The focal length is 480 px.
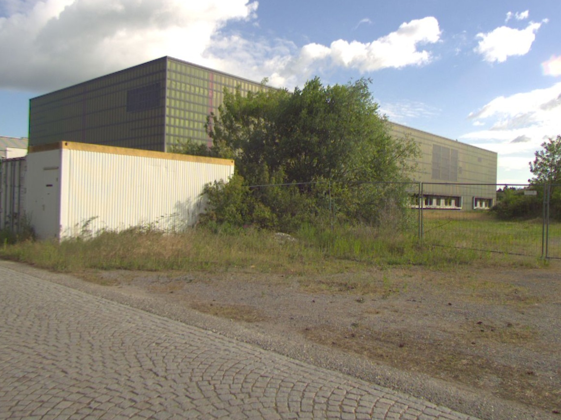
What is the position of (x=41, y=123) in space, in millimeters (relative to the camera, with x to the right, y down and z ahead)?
(-22307, -7790, 44193)

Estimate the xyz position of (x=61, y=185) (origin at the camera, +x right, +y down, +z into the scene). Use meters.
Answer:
(-5.71, -0.63, 12.41)

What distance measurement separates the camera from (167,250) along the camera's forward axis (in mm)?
11028

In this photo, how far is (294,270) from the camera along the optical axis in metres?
9.75

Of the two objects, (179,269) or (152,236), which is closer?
(179,269)

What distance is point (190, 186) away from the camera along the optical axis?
1549cm

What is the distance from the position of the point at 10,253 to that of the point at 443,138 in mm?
60858

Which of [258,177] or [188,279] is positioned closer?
[188,279]

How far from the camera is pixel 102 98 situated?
3679 centimetres

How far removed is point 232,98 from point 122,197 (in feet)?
33.1

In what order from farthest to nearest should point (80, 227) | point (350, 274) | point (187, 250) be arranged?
point (80, 227) > point (187, 250) > point (350, 274)

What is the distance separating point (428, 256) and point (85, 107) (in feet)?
112

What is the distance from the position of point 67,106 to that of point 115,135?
28.3ft

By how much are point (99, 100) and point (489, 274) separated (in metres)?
34.0

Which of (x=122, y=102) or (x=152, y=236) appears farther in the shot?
(x=122, y=102)

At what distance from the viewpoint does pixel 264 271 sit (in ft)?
31.0

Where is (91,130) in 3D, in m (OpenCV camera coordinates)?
(-15.04, -6.07, 37.85)

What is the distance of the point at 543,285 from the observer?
9022 mm

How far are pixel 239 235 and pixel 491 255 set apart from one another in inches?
265

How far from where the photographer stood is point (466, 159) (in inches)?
2483

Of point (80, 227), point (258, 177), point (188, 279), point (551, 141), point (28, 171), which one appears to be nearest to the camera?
point (188, 279)

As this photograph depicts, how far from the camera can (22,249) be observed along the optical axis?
11.0 m

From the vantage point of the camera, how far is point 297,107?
20689 millimetres
